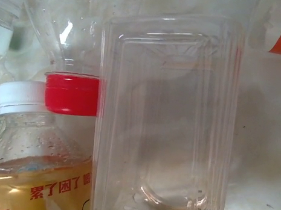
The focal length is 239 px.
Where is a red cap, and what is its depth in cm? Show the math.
Location: (73, 94)
Opposite edges: (70, 114), (73, 73)
Apparent size = √((73 - 70)² + (114 - 73)²) = 41 px
True size ≈ 2.0 cm
Depth = focal length × true size / apparent size = 239 × 2.0 / 41 = 11.7 cm
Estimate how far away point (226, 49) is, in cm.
13.2
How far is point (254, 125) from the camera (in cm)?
13.1
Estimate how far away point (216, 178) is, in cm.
13.9
